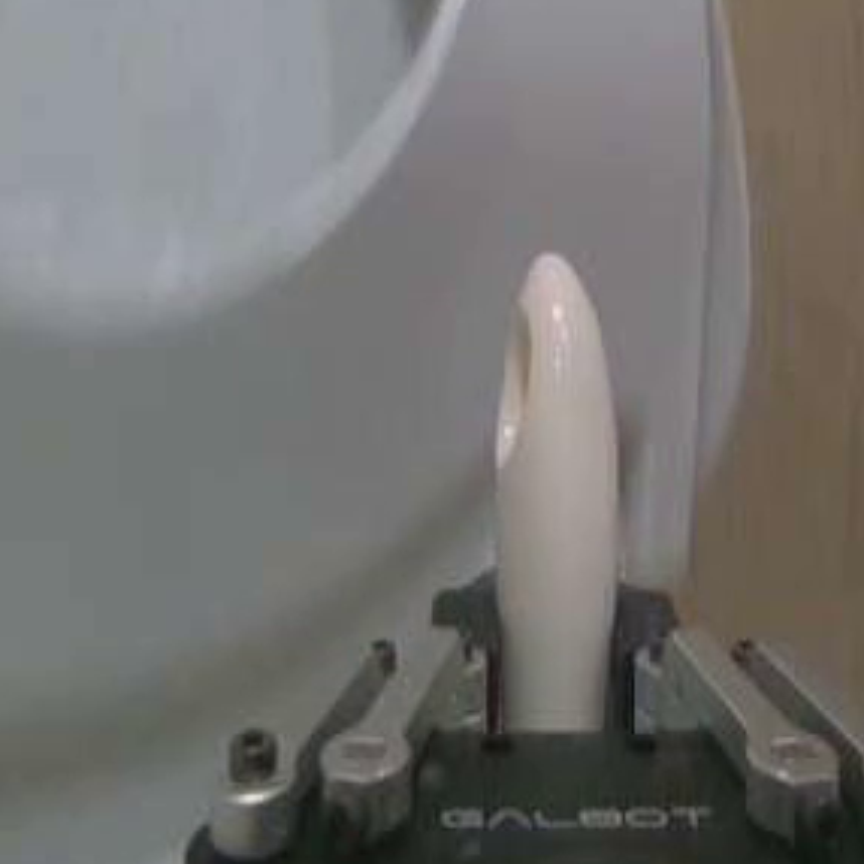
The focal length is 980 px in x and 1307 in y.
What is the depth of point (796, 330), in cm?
65.3
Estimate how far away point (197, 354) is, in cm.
21.1
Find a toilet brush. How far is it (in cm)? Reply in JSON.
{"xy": [557, 481], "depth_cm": 17.8}
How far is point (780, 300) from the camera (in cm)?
66.2
